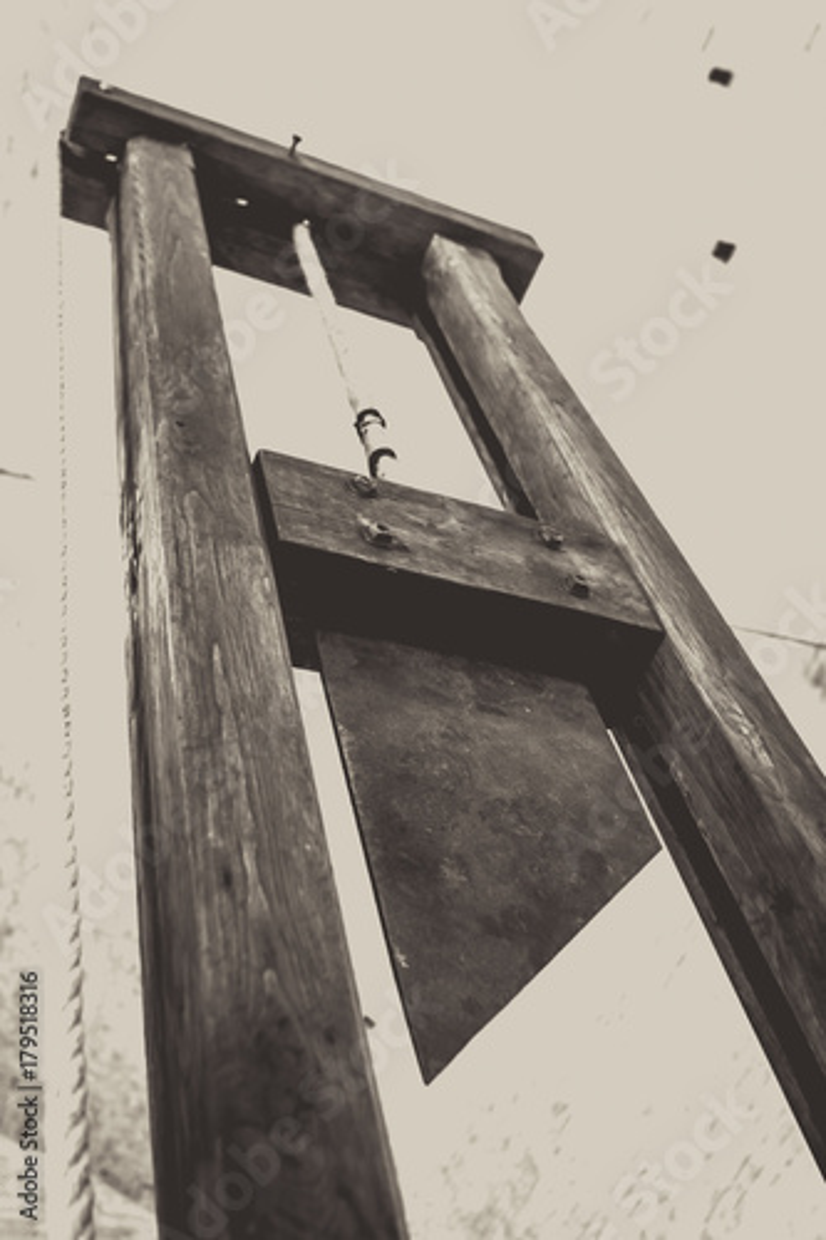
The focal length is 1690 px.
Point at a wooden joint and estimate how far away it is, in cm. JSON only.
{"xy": [276, 202], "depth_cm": 282.9}
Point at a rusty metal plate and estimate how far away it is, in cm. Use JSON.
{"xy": [477, 822], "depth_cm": 189.1}
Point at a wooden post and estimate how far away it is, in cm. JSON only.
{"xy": [683, 690], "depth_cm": 205.2}
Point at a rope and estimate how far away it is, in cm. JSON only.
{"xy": [343, 355], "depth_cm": 247.1}
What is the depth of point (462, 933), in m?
1.784
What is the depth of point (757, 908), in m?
1.890
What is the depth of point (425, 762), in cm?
191.7
